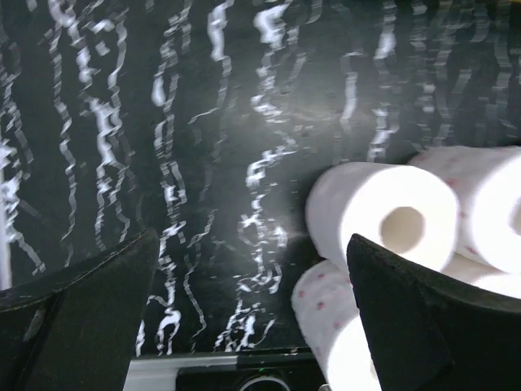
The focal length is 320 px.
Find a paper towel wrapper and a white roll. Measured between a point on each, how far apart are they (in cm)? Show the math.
Paper towel wrapper: at (400, 207), depth ≈ 27.5 cm
White roll: at (322, 299), depth ≈ 30.3 cm
Gap across the image ≈ 10.8 cm
Depth gap = 30.3 - 27.5 = 2.8 cm
Straight-line distance = √(gap across the image² + depth gap²) = √(10.8² + 2.8²) = 11.2 cm
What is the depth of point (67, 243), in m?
0.324
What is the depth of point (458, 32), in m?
0.345
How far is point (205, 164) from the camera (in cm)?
33.0
